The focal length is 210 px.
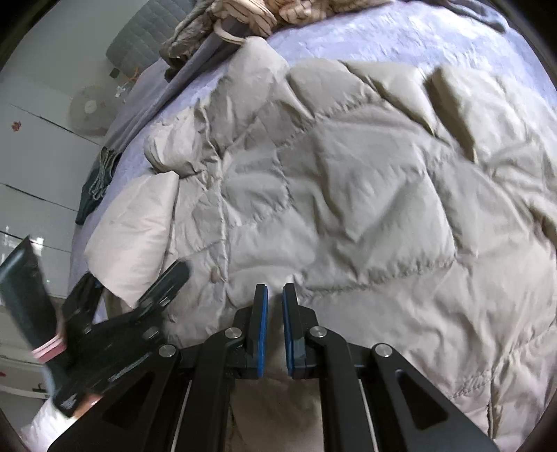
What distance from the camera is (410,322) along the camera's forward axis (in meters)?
0.083

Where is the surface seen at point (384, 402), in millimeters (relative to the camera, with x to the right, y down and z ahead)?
(35, 53, 46)

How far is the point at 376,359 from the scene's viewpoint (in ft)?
0.201

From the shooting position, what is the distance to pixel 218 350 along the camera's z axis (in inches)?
2.66

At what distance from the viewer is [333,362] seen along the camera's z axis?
0.061 metres

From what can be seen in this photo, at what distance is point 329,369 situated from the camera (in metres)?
0.059

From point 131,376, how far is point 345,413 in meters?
0.070

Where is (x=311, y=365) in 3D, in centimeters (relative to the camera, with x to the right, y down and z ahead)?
(1.3, 4.6, 6.6)

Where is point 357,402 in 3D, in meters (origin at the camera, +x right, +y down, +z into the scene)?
(0.024, 0.047, 0.044)

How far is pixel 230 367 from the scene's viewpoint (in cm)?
6.5

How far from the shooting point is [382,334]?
88 mm

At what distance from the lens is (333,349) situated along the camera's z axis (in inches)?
2.67

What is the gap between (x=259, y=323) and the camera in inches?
3.38
